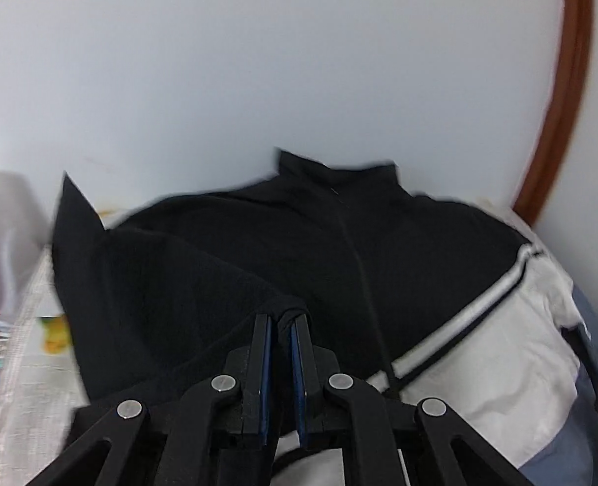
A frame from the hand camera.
[request] Say the depth of the spot at pixel (x=487, y=190).
[reply] Somewhere near 0.568 m.
[request] Say the depth of the spot at pixel (x=197, y=103).
[reply] Somewhere near 0.354 m.
[request] Say the depth of the spot at pixel (x=312, y=439).
[reply] Somewhere near 0.060 m.
[request] Say the depth of the spot at pixel (x=475, y=144).
[reply] Somewhere near 0.486 m.
